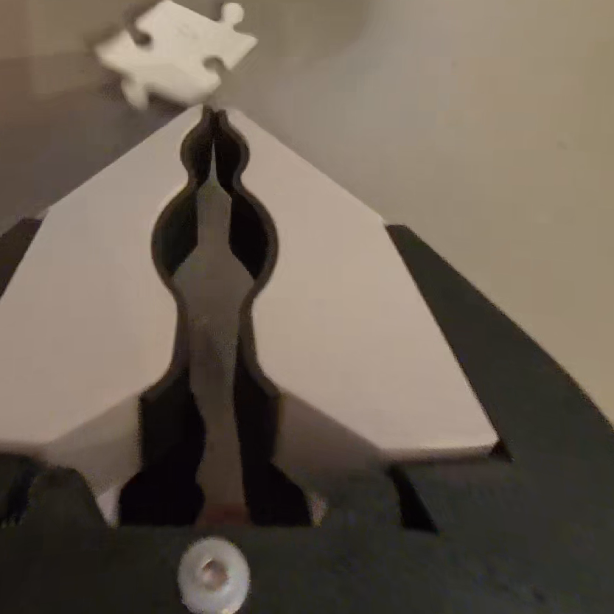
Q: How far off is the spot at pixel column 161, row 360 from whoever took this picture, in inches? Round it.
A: 3 inches or so.
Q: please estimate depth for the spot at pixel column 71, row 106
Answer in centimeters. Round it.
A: That's 14 centimeters.
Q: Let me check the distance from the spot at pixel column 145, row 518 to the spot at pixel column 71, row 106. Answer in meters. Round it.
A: Close to 0.10 meters.
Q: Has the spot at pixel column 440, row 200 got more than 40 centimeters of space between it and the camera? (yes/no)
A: No
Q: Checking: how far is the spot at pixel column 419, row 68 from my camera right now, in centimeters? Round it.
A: Maybe 16 centimeters.
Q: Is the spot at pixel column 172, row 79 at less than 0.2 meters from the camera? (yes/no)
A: Yes
